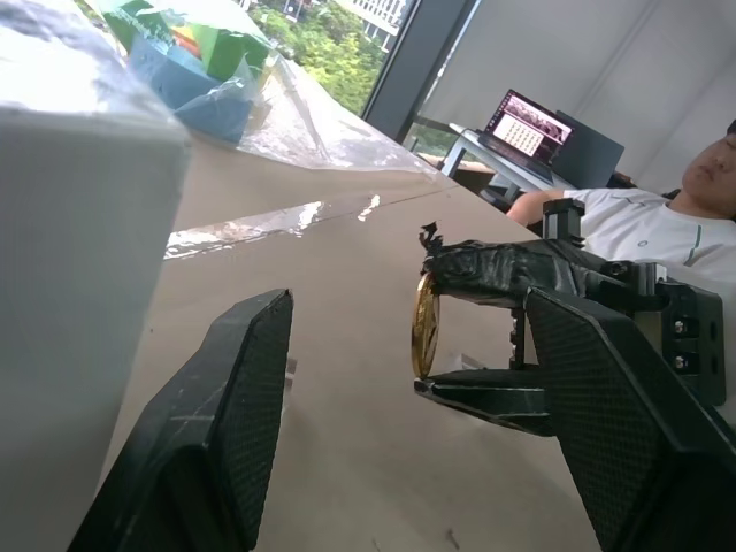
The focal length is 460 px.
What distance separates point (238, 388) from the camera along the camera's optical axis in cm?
6.5

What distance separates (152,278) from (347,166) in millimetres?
455

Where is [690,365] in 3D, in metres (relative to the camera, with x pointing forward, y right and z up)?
(0.144, 0.104, -0.028)

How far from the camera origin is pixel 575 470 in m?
0.078

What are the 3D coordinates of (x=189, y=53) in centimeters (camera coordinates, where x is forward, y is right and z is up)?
(39.5, -15.5, 19.6)

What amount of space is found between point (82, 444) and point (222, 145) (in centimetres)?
38.6

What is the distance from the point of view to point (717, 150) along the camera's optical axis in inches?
38.10

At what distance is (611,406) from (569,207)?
0.127m

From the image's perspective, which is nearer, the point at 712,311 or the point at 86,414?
the point at 86,414

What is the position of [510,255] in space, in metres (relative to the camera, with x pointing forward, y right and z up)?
(0.117, 0.037, 0.005)

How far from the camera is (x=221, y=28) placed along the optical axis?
39.2 cm

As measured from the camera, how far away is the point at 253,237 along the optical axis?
301 mm

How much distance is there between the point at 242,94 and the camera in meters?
0.380

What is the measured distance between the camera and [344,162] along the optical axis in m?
0.499

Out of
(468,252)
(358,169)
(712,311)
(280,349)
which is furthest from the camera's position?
(358,169)

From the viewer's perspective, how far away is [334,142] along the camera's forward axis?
1.735 feet

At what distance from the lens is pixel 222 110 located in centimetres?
38.9

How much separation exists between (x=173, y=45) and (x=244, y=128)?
98 mm

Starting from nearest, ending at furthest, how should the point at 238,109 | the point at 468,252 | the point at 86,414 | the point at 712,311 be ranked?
1. the point at 86,414
2. the point at 468,252
3. the point at 712,311
4. the point at 238,109

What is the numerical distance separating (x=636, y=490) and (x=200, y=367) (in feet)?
0.211

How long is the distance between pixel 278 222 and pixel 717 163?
1.036 metres

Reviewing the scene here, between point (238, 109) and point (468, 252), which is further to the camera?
point (238, 109)

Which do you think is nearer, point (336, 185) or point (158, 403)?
point (158, 403)
